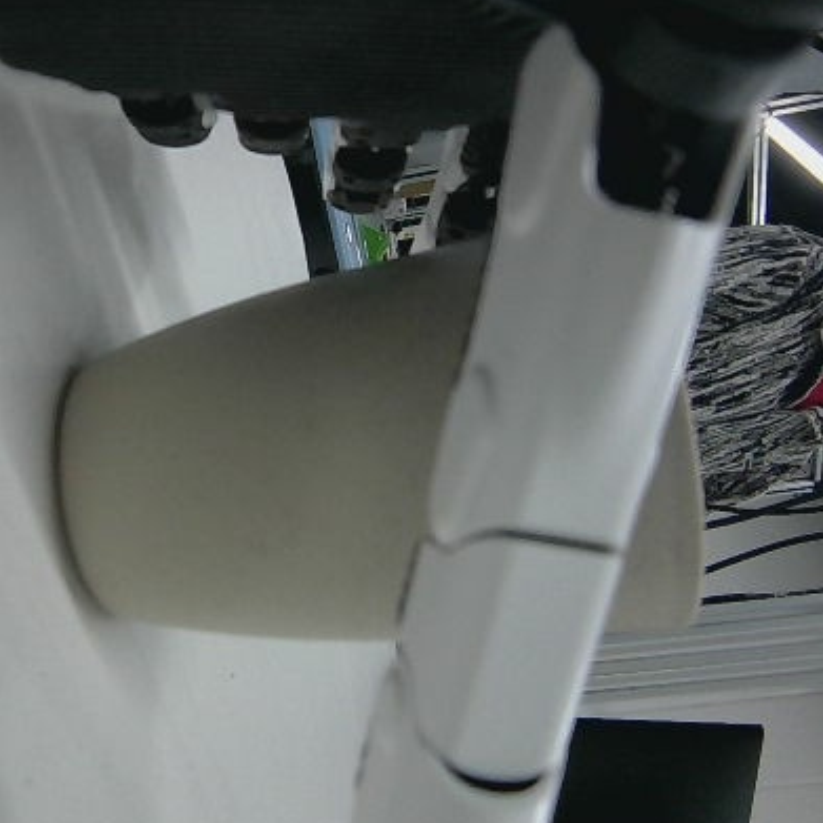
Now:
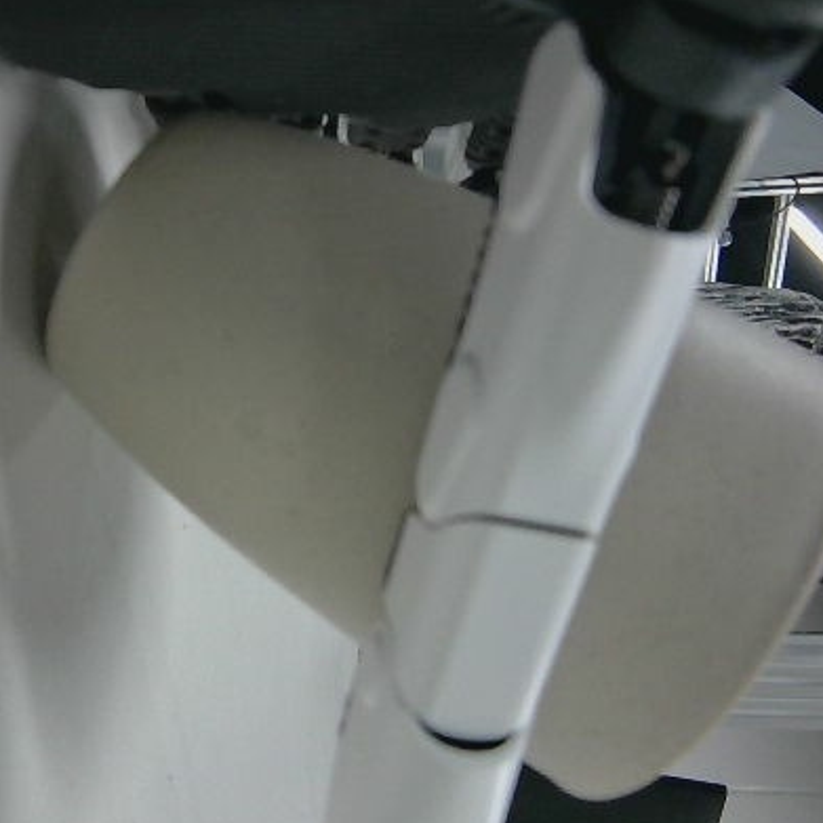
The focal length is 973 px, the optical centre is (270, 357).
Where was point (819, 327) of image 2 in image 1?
[804, 259]
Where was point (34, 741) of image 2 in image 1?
out of view
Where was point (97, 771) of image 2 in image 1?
out of view
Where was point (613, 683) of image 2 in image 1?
out of view
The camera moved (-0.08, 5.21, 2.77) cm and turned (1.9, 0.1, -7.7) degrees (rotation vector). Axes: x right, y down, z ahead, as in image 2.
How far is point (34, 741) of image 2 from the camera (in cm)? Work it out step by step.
Match in image 1: out of view, so can't triangulate
Depth: about 15.5 cm
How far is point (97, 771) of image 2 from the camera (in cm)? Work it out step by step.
Match in image 1: out of view, so can't triangulate
Depth: about 18.2 cm
